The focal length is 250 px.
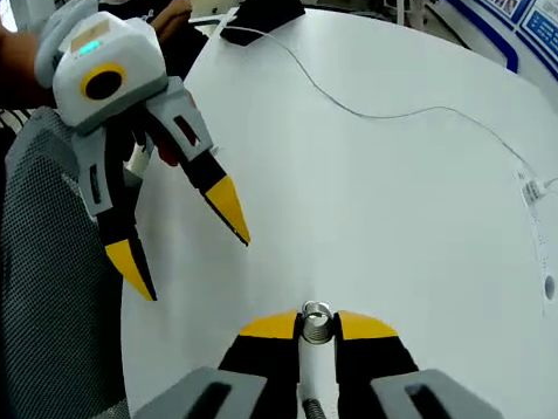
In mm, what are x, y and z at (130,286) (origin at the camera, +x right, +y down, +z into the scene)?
(-160, 81, 219)

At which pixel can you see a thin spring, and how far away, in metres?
(315, 314), 0.118 metres

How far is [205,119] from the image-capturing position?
11.98 inches

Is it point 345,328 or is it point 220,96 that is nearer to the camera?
point 345,328

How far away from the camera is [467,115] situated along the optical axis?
0.329 m

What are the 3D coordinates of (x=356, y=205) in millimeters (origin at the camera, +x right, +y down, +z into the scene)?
(83, -4, 257)

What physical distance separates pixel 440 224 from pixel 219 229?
0.816ft

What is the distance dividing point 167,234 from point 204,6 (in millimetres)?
2813

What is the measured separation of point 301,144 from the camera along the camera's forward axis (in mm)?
288

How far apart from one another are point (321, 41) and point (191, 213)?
39.5cm

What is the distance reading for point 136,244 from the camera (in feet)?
0.503

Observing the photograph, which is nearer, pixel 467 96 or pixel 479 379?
pixel 479 379

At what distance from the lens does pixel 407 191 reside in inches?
10.38

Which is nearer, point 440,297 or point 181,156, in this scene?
point 181,156

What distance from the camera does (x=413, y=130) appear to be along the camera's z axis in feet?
0.997

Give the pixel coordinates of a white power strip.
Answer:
(537, 189)

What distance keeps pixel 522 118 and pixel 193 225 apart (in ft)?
2.368

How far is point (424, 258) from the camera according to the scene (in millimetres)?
231

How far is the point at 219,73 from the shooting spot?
0.347 m
